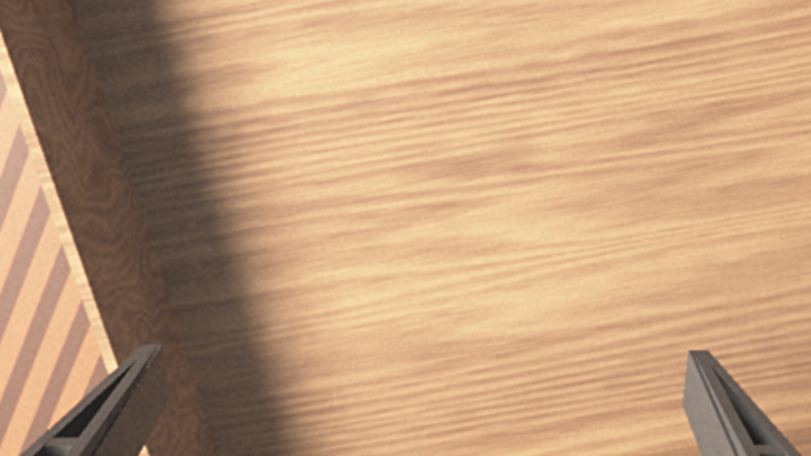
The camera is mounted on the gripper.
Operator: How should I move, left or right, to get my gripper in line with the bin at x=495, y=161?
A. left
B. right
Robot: B.
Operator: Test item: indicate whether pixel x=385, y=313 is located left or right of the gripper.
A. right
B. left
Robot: B.
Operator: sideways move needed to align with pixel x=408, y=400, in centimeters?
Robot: 1.5 cm left
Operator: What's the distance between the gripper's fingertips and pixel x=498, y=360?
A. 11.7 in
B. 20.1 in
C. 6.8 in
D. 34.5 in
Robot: C.
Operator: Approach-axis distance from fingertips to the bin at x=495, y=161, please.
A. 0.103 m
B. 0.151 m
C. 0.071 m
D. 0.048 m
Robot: B.
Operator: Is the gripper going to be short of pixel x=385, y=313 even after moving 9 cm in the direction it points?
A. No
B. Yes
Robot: B.
